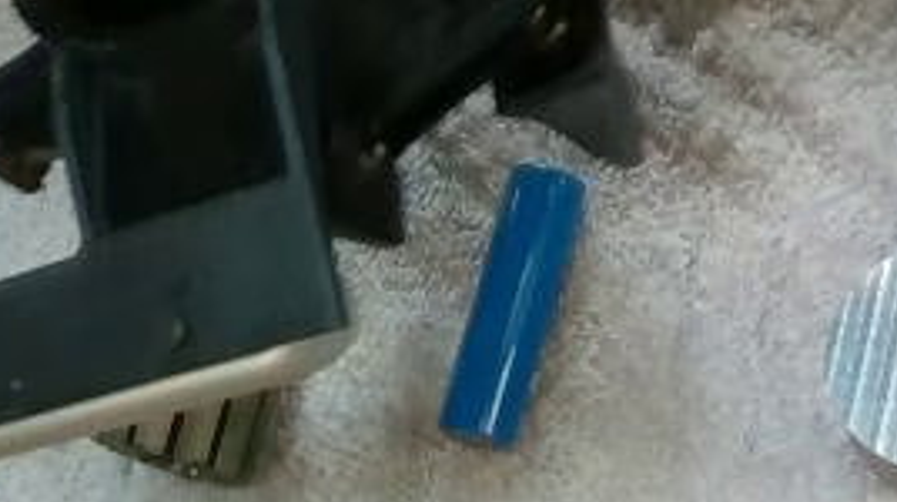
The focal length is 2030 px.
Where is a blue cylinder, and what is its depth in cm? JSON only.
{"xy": [547, 205], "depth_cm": 46.9}
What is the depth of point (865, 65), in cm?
46.1
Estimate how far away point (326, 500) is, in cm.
49.2
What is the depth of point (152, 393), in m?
0.342
